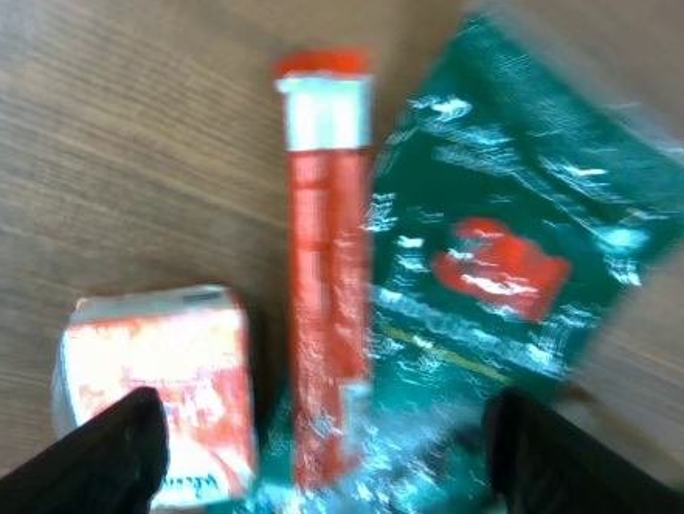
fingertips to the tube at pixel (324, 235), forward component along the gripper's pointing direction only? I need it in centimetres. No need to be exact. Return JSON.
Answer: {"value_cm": 8}
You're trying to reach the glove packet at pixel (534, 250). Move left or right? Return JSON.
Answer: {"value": "right"}
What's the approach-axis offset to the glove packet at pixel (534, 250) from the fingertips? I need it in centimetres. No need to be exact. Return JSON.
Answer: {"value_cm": 10}
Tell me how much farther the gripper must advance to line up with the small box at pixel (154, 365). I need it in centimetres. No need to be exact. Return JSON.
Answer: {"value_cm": 5}
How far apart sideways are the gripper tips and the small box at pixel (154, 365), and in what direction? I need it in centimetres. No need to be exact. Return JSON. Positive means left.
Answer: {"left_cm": 6}
